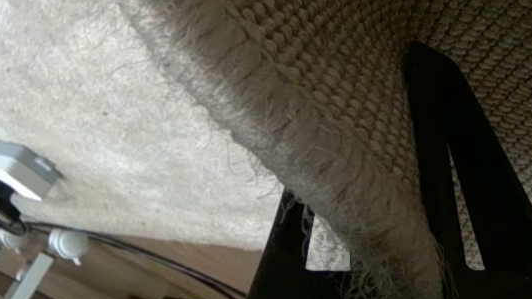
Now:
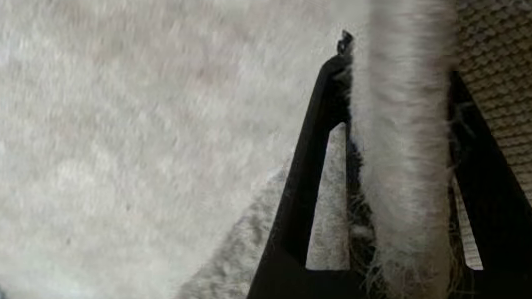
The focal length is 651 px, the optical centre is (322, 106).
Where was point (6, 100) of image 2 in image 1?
out of view
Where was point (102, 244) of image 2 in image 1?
[144, 118]
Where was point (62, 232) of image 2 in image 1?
[98, 104]
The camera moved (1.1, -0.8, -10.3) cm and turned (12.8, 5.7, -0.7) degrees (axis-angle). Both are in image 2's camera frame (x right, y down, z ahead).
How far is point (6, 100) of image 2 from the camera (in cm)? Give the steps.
Match in image 1: out of view, so can't triangulate
Depth by eye ≈ 40.9 cm
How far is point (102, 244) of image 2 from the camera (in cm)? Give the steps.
Match in image 1: (144, 118)
Lens distortion: small
Corrected for the turn = (144, 118) rotated by (-12.8, -5.7, 0.7) degrees = (64, 267)
Shift in x = 64 - 102 = -38 px
Pixels from centre = 64 - 322 = -258 px
Depth = (focal length * move right - pixels from centre * move ahead) / shift = (651 * 1.1 - (-258) * (-10.3)) / (-38) = (716.1 - 2657.4) / (-38) = -1941.3 / (-38) = 51.1 cm
